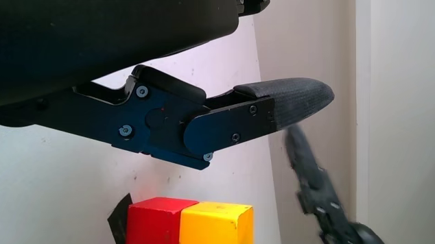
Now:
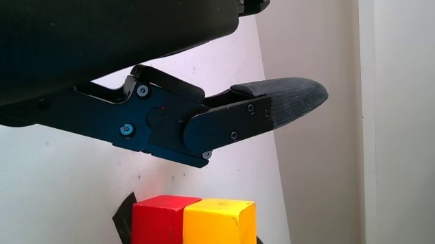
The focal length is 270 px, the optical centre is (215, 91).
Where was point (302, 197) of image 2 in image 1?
[294, 202]
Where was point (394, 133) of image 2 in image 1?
[387, 140]
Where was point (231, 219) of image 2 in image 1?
[230, 223]
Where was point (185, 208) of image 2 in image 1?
[183, 211]
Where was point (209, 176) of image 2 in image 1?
[205, 179]
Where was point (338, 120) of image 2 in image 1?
[332, 126]
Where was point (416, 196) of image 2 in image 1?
[406, 203]
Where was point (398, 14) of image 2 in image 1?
[393, 23]
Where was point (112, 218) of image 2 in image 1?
[108, 219]
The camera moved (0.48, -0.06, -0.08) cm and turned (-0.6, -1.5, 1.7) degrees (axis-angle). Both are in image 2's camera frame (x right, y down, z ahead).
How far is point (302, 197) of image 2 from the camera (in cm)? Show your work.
Same point in image 1: (294, 202)
Lens distortion: small
Without the rotation = (294, 202) rotated by (0.6, 1.5, -1.7) degrees = (305, 197)
Disparity in x = 305 − 302 = 3 px, too small to triangulate
Depth by eye ≈ 46.4 cm
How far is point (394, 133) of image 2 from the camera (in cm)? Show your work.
Same point in image 1: (387, 140)
Lens distortion: small
Without the rotation = (387, 140) rotated by (0.6, 1.5, -1.7) degrees = (398, 133)
Disparity in x = 398 − 394 = 4 px, too small to triangulate
Depth by eye ≈ 40.1 cm
